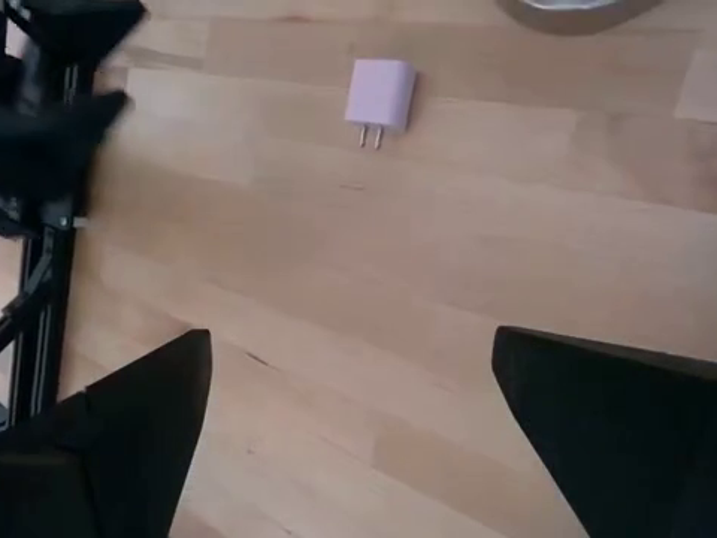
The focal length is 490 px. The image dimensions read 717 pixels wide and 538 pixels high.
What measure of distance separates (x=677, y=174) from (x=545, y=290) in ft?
0.314

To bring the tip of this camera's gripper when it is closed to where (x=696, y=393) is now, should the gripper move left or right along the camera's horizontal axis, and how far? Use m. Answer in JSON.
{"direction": "right", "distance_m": 0.047}

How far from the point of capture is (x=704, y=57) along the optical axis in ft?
0.919

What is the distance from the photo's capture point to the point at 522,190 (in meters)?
0.324

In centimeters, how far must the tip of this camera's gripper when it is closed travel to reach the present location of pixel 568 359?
4.2

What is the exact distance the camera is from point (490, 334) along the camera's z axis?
337 mm

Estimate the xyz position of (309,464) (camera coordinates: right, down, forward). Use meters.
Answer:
(-0.042, 0.165, 0.408)

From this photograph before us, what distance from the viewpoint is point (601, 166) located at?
0.304 m

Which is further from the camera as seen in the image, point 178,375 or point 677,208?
point 677,208

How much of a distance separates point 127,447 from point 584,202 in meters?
0.304

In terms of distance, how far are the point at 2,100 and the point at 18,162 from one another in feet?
0.112

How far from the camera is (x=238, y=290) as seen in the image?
17.03 inches

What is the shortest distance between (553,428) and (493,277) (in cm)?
25.1

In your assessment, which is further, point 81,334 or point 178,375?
point 81,334

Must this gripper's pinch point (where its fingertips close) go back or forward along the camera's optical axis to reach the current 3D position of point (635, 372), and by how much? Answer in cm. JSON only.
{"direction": "back", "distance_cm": 3.0}

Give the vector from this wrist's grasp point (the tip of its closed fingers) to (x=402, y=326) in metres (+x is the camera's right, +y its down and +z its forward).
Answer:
(0.032, 0.024, 0.255)

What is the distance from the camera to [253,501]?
1.435 feet

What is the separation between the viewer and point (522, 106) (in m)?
0.321

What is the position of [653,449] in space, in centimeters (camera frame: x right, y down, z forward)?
(4.0, 2.5, 7.0)

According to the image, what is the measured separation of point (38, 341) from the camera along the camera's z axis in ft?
1.812

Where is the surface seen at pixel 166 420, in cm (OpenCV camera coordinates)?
(-3.2, 2.5, 7.8)

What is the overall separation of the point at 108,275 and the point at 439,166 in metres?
0.383

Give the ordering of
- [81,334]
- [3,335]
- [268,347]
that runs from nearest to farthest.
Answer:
1. [268,347]
2. [3,335]
3. [81,334]

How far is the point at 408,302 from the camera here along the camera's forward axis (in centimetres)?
36.1

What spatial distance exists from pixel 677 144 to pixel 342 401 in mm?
280

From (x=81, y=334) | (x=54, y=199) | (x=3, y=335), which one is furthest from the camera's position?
(x=81, y=334)

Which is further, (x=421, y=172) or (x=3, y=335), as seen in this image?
(x=3, y=335)
